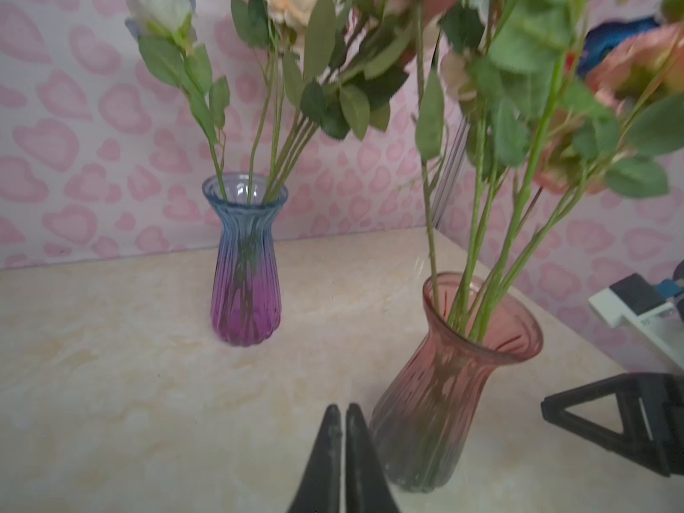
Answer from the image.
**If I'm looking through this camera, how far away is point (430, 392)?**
27 cm

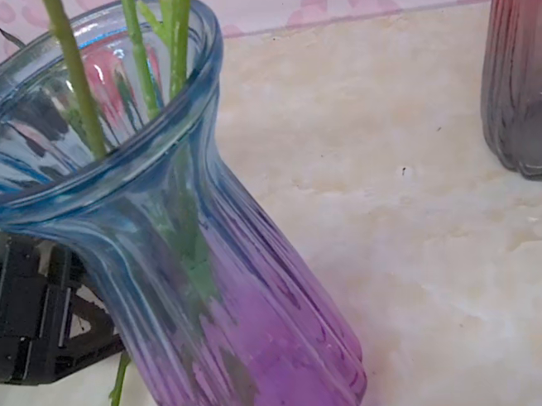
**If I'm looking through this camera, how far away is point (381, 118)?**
46 cm

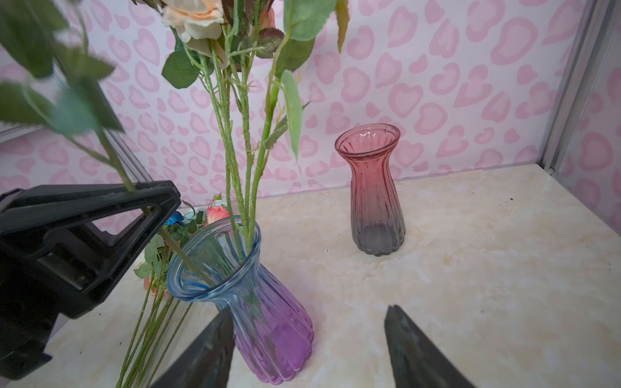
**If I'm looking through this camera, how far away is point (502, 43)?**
42 cm

